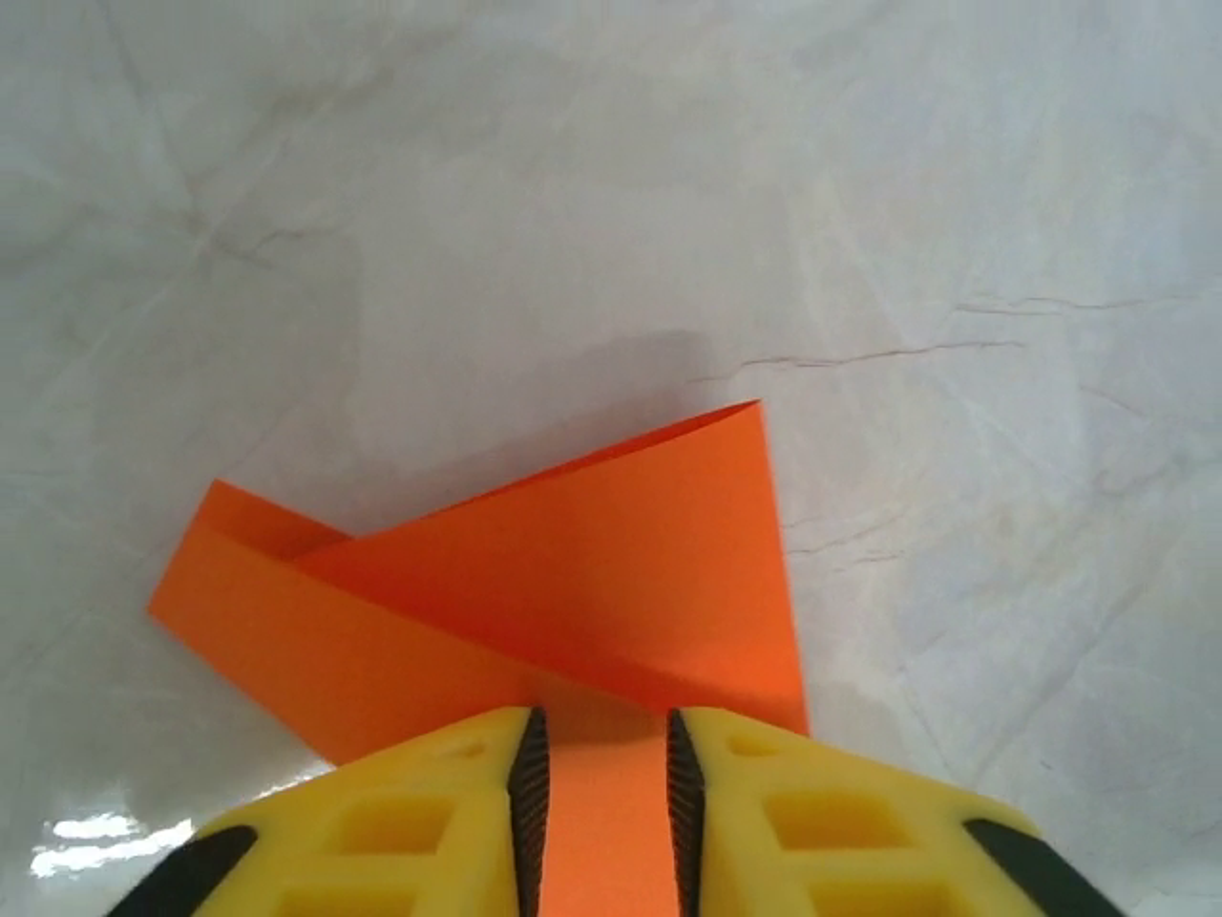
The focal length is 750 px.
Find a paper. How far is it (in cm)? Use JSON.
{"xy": [604, 591], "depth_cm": 10.3}
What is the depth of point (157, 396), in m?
0.082
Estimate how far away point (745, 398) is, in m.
0.116
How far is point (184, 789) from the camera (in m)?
0.091
